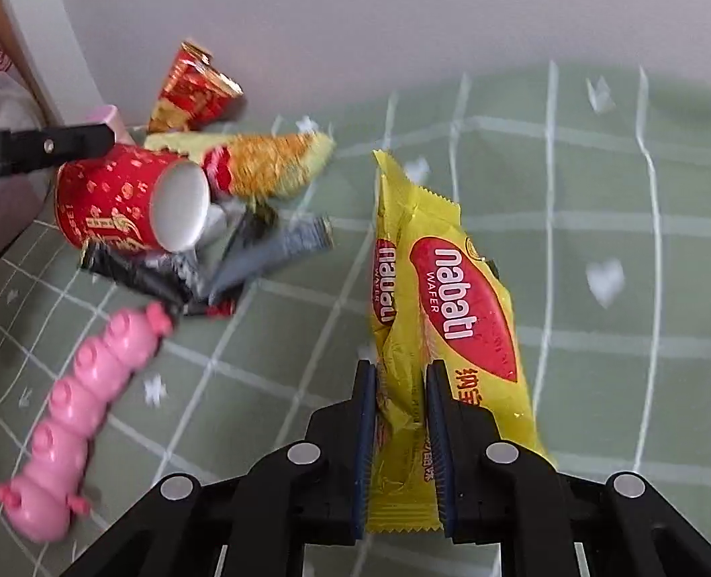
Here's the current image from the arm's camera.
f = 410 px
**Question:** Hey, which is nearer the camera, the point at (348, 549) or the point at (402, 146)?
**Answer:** point at (348, 549)

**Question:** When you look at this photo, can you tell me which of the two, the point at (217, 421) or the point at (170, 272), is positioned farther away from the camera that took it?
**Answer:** point at (170, 272)

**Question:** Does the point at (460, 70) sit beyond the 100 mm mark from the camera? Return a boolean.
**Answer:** True

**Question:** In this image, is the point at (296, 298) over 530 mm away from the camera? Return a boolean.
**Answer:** False

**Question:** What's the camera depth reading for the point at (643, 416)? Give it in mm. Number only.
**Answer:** 129

